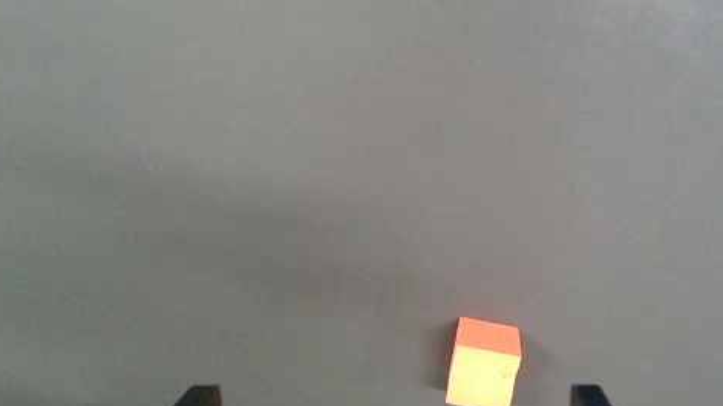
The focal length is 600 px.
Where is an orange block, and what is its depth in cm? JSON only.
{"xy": [486, 362], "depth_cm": 54.0}
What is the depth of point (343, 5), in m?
0.543
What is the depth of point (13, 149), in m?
0.610
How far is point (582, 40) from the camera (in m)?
0.528
